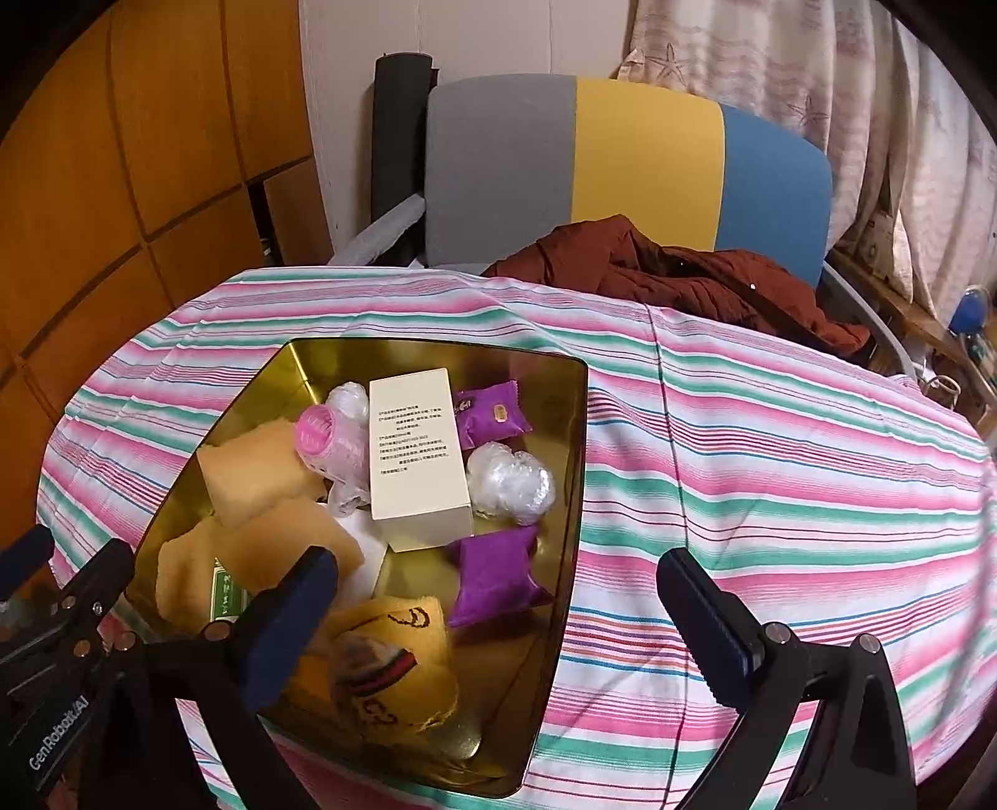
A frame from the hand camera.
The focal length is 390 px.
Q: From the middle of the image, which direction, right or left, should a sideways sweep go so that it meets the pink roller @ column 328, row 439 on its way to the border?
[1] right [2] left
A: 2
Q: Would the part of the red-brown garment @ column 673, row 275 survive a crop that discards the right half of the image?
[1] yes [2] no
A: 2
Q: For the pink roller @ column 328, row 439 to come late in a sideways sweep across the picture, which side should the sweep start on, left or right?
[1] left [2] right
A: 2
